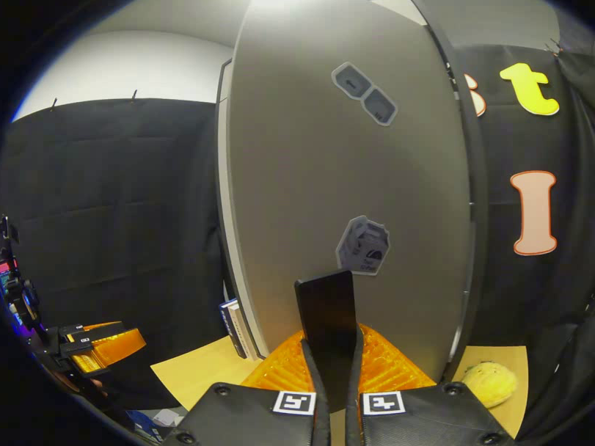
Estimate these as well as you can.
In the real scene, the table located at [197, 373] and the spot at [329, 328] are separated by 0.725 m, point to point.
In the real scene, the spot at [373, 359] and the spot at [328, 237] are separated by 0.088 m, point to point.
In the real scene, the spot at [173, 328] and the spot at [513, 139] are separated by 1.474 m, point to point.
In the real scene, the spot at [492, 381] and the spot at [191, 290] are separated by 1.098 m, point to point.
